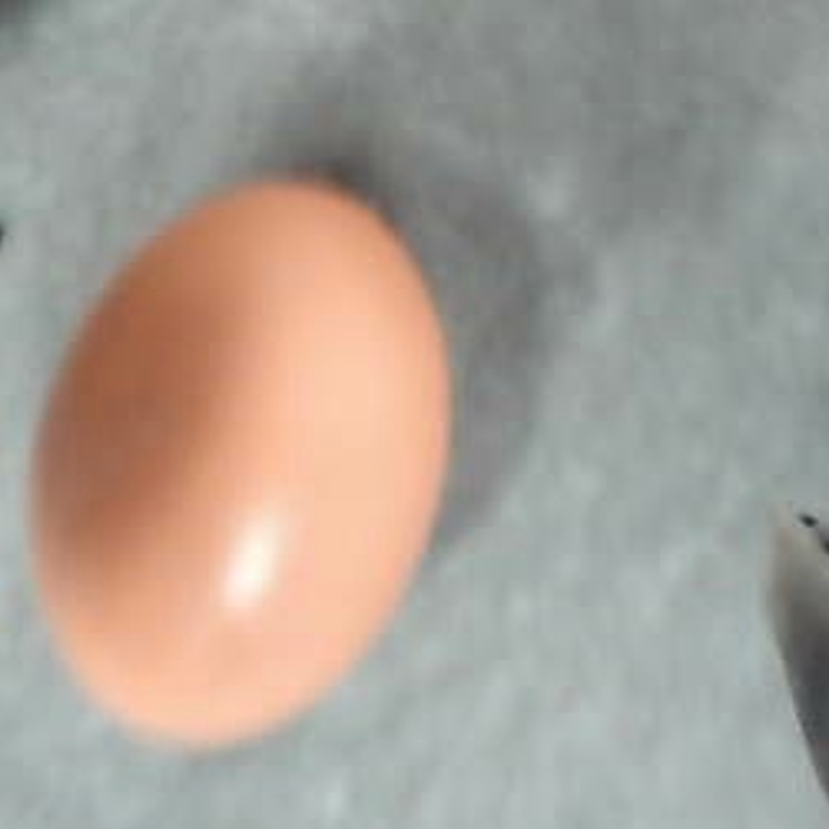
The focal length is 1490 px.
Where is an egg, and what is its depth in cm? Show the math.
Location: (247, 459)
Edges: (113, 718), (370, 205)
Size in pixels = √((370 - 113)² + (718 - 205)²) = 574 px
Real size ≈ 6.0 cm
Depth = focal length · real size / size in pixels = 1490 · 6.0 / 574 = 15.6 cm
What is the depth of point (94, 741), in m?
0.183
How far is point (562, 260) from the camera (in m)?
0.177
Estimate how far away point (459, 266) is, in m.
0.178
